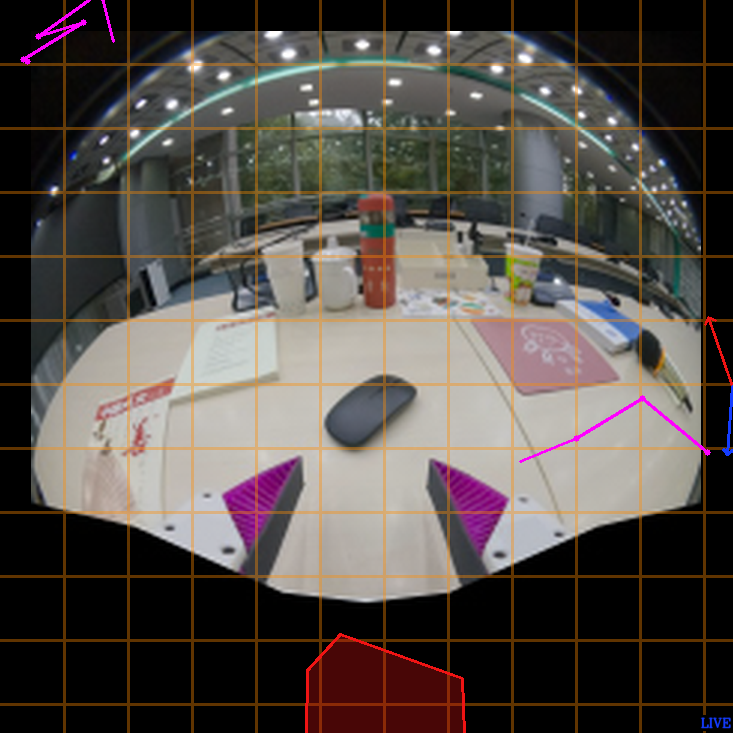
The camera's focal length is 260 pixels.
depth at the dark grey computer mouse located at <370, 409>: 26.5 cm.
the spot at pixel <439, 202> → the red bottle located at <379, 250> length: 272.4 cm.
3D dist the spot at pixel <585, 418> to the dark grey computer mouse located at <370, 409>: 28.6 cm.
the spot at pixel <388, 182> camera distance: 423.6 cm.
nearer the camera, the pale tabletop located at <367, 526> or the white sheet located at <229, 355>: The pale tabletop.
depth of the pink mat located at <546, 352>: 36.3 cm.
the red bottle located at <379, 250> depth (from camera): 44.2 cm.
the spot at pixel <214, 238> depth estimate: 414.6 cm.
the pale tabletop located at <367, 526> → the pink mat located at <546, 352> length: 38.2 cm.
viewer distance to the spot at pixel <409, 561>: 15.6 cm.
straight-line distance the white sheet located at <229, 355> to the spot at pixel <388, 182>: 531.5 cm.
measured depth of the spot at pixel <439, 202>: 247.1 cm.
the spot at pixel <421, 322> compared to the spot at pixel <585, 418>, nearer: The spot at pixel <585, 418>.
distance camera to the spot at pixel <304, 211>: 372.2 cm.
